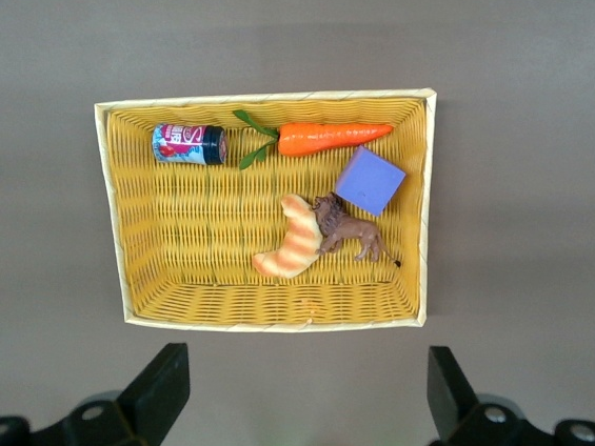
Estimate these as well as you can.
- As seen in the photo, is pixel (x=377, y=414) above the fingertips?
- no
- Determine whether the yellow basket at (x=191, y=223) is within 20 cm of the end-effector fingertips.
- no
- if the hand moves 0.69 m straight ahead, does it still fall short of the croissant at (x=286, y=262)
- no
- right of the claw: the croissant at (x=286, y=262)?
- no
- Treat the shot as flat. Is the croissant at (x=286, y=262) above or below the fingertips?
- above
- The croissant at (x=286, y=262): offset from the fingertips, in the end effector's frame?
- left 5.4 cm; down 5.4 cm; forward 36.2 cm
